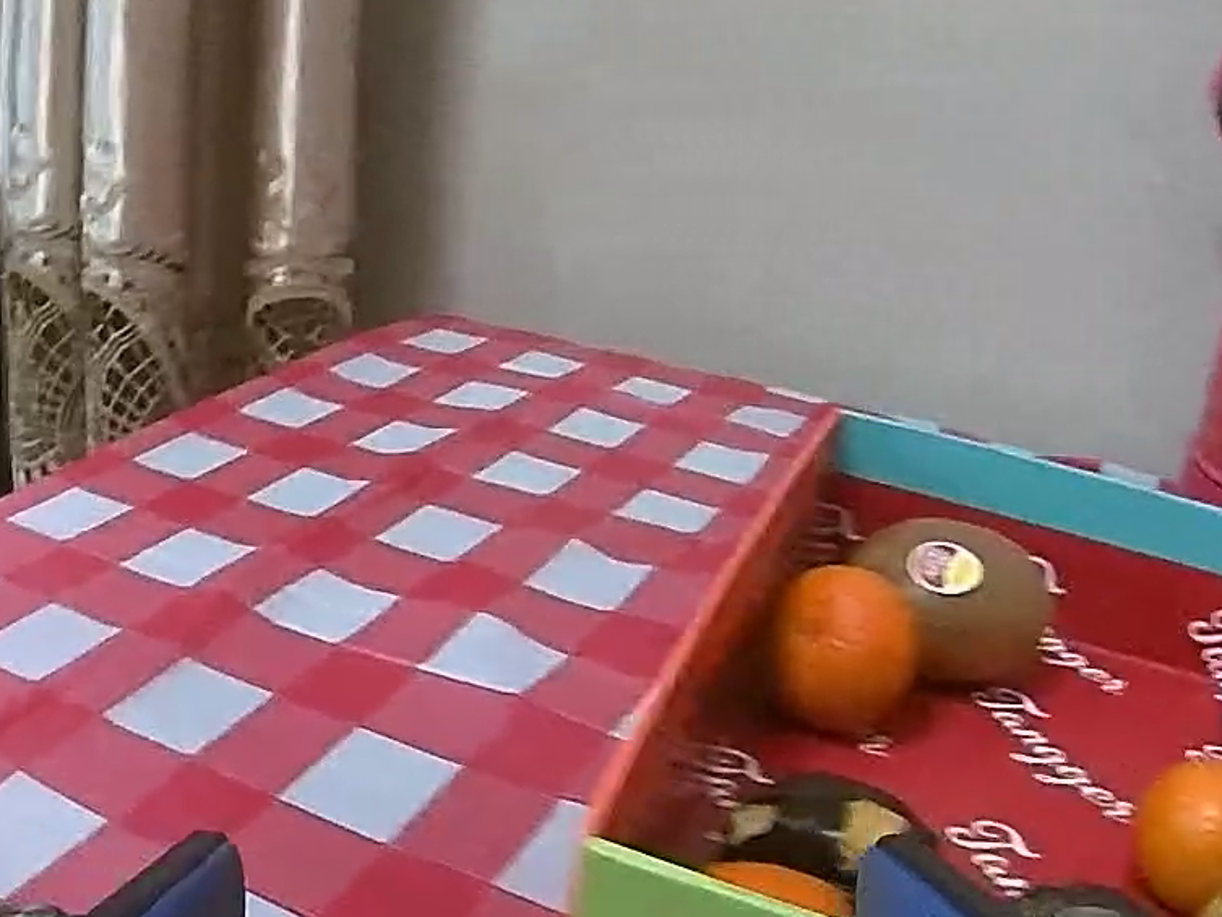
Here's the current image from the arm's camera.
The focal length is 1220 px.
Suppose the image is mirrored across its horizontal midline. Is the brown kiwi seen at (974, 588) then left or right of centre? right
If the brown kiwi must end up exactly halfway across the photo, which way does it travel, left or right? left
